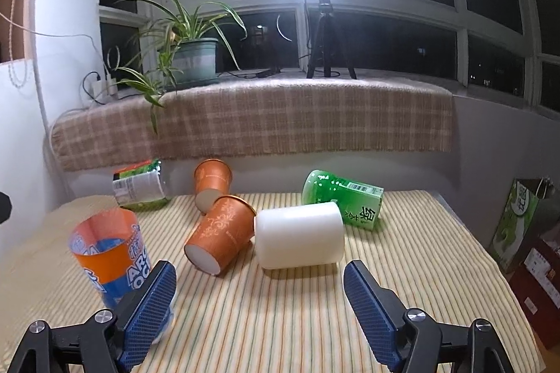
Width-wise, the orange cup at (224,232) comes in at 0.057 meters.
The striped cloth at (266,359) lies at a distance from the orange cup at (224,232) of about 0.145 meters.
The actual length of the orange cup at (224,232) is close to 0.100 meters.
From where the picture was taken, the striped cloth at (266,359) is about 0.195 meters away.
